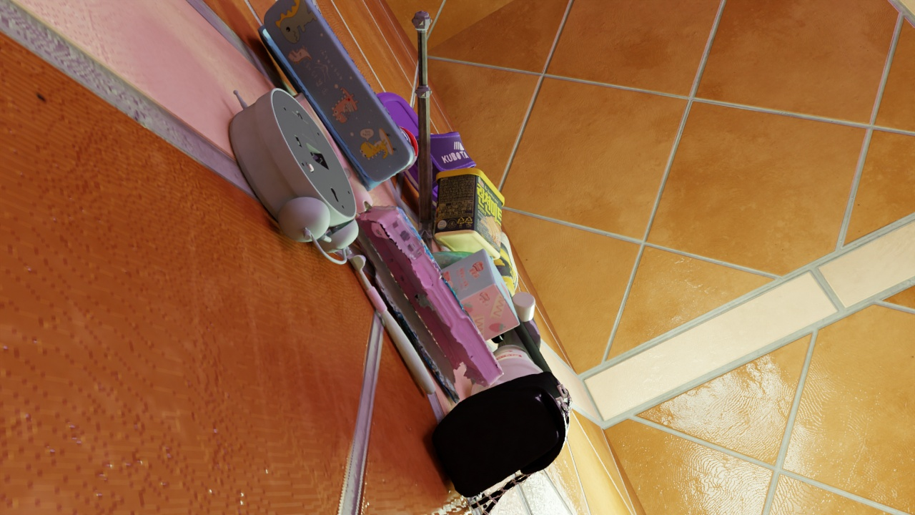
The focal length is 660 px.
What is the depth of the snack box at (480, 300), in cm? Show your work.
Edges: (462, 258), (503, 333)
Real span across the view: about 11.4 cm
Span in the image = sqrt((503 - 462)^2 + (333 - 258)^2) = 85 px
Distance from the camera = focal length * real span / span in the image = 660 * 11.4 / 85 = 88.5 cm
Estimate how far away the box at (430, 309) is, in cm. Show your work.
Edges: (372, 206), (484, 386)
Real span across the view: about 23.1 cm
Span in the image = sqrt((484 - 372)^2 + (386 - 206)^2) = 212 px
Distance from the camera = focal length * real span / span in the image = 660 * 23.1 / 212 = 71.9 cm
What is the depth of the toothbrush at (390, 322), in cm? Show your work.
Edges: (353, 255), (432, 394)
Real span across the view: about 15.5 cm
Span in the image = sqrt((432 - 353)^2 + (394 - 255)^2) = 160 px
Distance from the camera = focal length * real span / span in the image = 660 * 15.5 / 160 = 63.9 cm
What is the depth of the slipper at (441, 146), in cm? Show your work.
Edges: (376, 93), (435, 201)
Real span across the view: about 20.6 cm
Span in the image = sqrt((435 - 376)^2 + (201 - 93)^2) = 123 px
Distance from the camera = focal length * real span / span in the image = 660 * 20.6 / 123 = 110.5 cm
